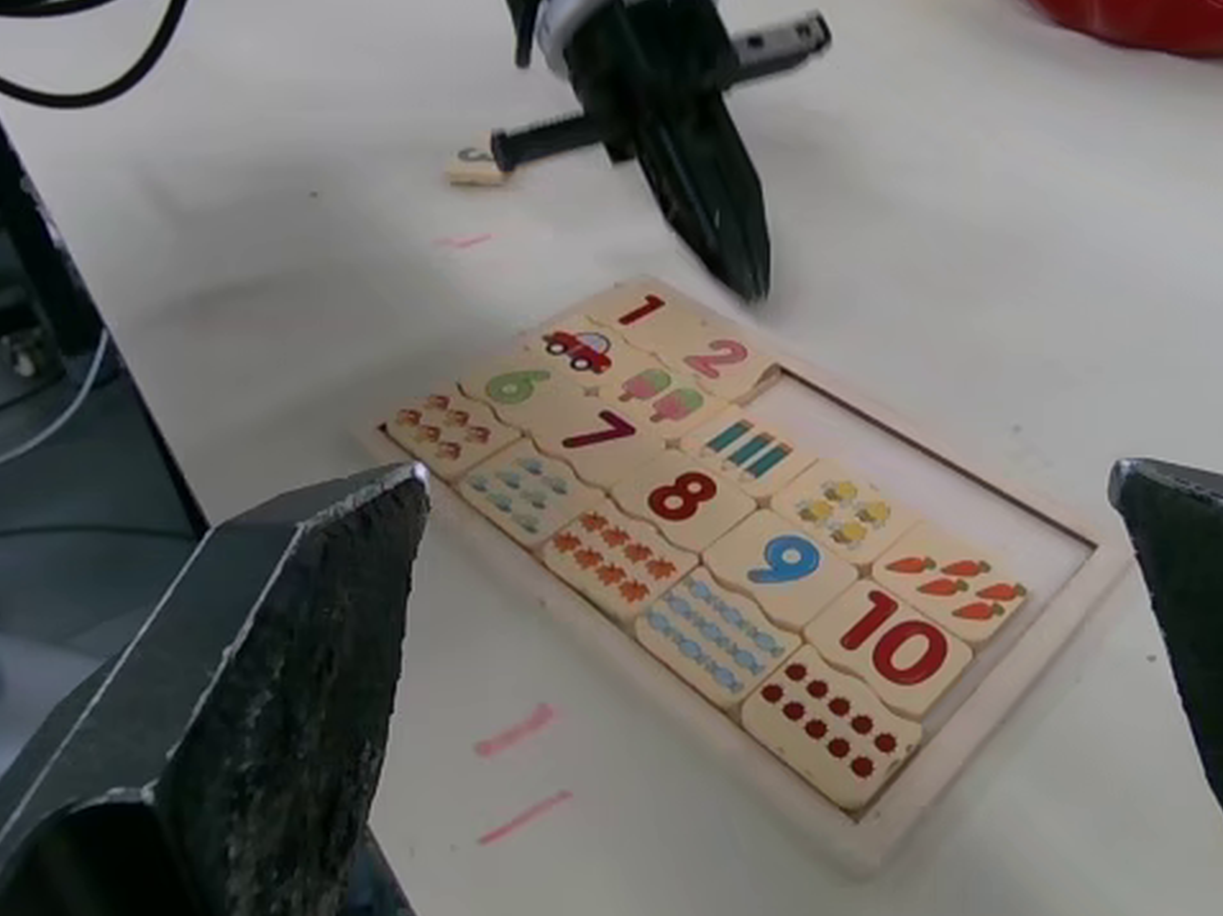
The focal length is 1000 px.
Give me the width of the tile at (814, 717), please. Measure in cm.
3.5 cm
